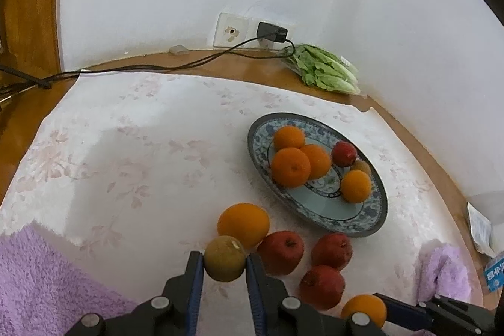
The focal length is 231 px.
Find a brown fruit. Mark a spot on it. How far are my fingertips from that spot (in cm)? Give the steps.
Where the fingertips would meet: pixel (222, 259), depth: about 13.1 cm
Brown fruit: pixel (224, 257), depth: about 11.2 cm
Forward = object depth - fingertip depth = 11.2 - 13.1 = -1.9 cm
Right of the fingertips: about 0.1 cm
Down from the fingertips: about -0.6 cm
Distance = sqrt(forward^2 + right^2 + down^2) = sqrt((-1.9)^2 + 0.1^2 + (-0.6)^2) = 2.0 cm
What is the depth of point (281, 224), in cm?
18.7
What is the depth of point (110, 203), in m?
0.162
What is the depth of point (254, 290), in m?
0.093
